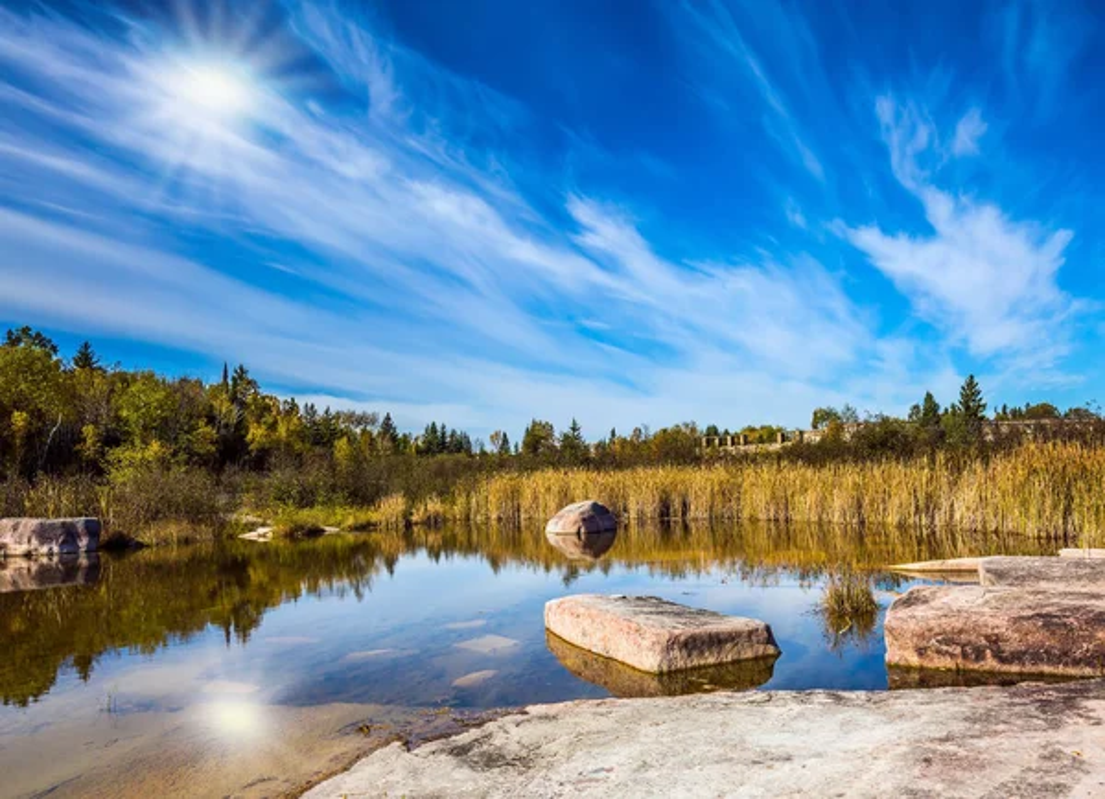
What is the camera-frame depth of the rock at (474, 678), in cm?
522.3
